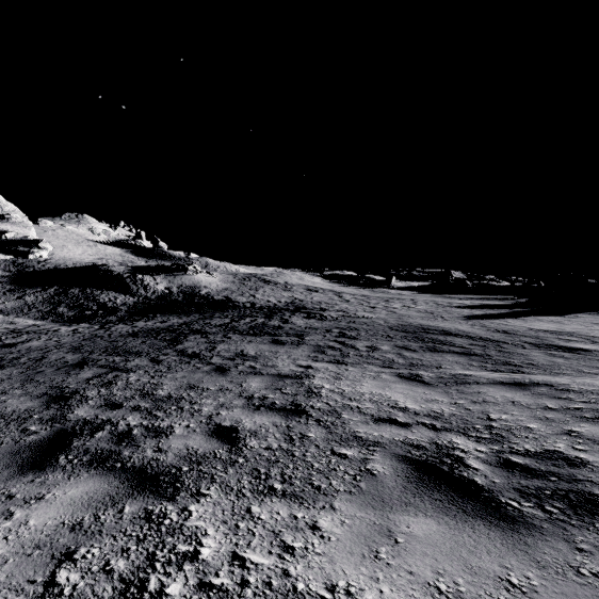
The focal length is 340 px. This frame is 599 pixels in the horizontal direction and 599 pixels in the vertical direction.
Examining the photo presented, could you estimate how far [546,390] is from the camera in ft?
17.8

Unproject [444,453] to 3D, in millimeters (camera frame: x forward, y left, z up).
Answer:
(3379, -1388, -1469)

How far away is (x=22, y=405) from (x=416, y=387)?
669 cm

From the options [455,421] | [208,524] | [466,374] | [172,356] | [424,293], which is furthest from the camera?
[424,293]

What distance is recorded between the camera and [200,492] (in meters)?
2.82

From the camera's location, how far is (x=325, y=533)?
7.36ft

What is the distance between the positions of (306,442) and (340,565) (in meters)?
1.80

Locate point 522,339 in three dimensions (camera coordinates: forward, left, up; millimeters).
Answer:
(13025, -8297, -1473)

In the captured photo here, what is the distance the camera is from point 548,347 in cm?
1141

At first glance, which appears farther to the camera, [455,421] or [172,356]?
[172,356]

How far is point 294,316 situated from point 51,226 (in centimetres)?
7878

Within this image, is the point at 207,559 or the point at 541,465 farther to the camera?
the point at 541,465

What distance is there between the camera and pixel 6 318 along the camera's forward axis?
78.5ft

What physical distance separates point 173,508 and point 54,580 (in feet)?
2.67

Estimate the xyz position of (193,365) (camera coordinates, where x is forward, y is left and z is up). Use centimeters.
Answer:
(858, 267, -164)

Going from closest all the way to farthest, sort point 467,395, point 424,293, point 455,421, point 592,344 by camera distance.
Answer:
1. point 455,421
2. point 467,395
3. point 592,344
4. point 424,293

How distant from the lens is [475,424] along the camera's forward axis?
13.9 feet

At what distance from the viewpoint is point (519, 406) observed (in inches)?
188

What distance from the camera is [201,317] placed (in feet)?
72.4

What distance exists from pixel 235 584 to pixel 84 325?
76.7 ft

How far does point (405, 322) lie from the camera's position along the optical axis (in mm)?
17771

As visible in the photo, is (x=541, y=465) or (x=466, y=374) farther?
(x=466, y=374)

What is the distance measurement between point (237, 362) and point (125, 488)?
5861mm
